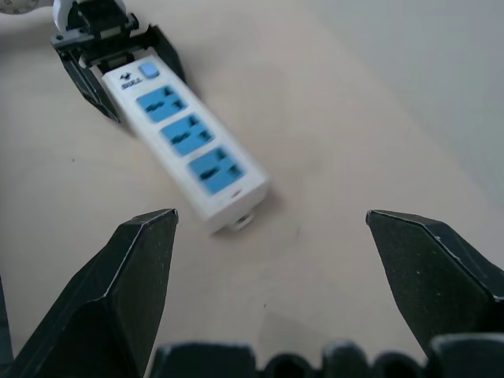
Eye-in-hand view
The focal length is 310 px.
What's the actual width across the power strip? A rough figure will do.
Answer: 0.06m.
If I'm looking through this camera, how far away is the power strip? A rough figure will do.
Answer: 0.23m.
